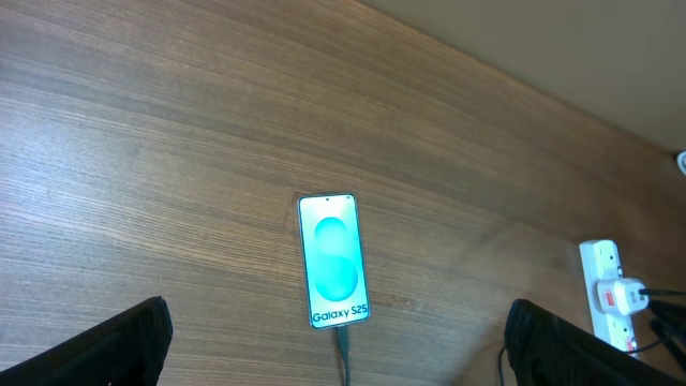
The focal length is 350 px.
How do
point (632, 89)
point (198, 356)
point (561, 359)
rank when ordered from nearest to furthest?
1. point (561, 359)
2. point (198, 356)
3. point (632, 89)

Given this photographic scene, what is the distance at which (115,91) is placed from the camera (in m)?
0.350

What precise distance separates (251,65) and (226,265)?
0.229 meters

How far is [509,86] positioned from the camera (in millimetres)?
549

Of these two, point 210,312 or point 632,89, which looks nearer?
point 210,312

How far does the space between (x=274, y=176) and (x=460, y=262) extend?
265mm

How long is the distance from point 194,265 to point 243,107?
179 millimetres

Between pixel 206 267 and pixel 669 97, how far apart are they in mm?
713

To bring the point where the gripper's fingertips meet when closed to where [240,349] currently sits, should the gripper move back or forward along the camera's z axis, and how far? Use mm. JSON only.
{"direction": "forward", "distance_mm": 255}

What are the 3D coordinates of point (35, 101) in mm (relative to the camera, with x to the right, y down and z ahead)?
(-292, -88, 326)

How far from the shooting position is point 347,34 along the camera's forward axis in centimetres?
45.9

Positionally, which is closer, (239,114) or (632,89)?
(239,114)

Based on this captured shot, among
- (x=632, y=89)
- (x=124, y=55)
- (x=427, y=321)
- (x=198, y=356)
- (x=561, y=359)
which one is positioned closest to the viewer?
(x=561, y=359)

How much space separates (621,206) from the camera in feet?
1.949

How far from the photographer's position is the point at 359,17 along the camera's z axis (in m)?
0.470

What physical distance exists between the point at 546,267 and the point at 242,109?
0.476m

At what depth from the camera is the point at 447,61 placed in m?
0.512

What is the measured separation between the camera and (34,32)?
33.5 centimetres

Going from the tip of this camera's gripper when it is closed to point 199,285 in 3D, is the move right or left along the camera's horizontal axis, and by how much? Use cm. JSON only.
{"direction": "left", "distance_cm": 14.3}

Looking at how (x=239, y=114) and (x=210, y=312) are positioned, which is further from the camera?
(x=239, y=114)

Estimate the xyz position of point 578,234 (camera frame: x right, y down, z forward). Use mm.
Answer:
(371, 64, 546)

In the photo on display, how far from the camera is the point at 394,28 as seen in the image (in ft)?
1.604

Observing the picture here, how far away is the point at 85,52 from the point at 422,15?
1.344ft

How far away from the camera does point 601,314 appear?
1.677ft

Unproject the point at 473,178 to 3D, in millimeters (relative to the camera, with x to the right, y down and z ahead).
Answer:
(183, -22, 491)

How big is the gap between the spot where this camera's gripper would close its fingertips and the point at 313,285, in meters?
0.298

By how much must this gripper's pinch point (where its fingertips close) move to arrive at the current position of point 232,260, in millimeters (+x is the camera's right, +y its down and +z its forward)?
(-115, 35, 267)
